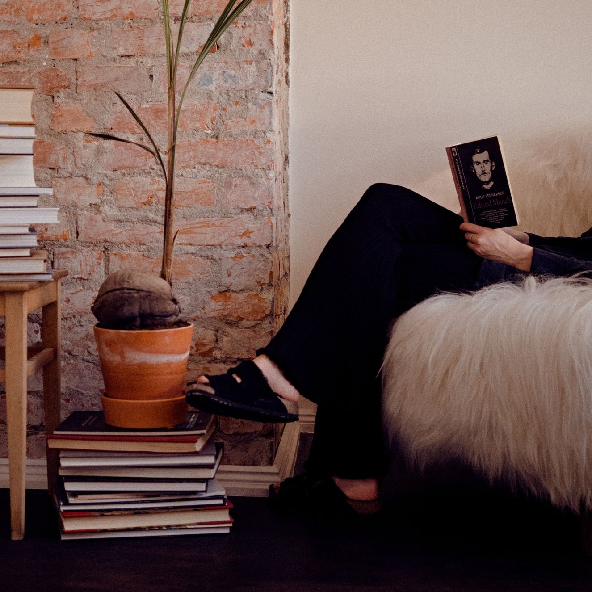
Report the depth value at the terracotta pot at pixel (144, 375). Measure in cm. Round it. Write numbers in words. two hundred fourteen centimetres
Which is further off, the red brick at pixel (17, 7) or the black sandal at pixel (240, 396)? the red brick
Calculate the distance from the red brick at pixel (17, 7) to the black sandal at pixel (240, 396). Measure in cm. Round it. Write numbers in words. one hundred one centimetres
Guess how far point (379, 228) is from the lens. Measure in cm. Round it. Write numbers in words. two hundred twenty-six centimetres
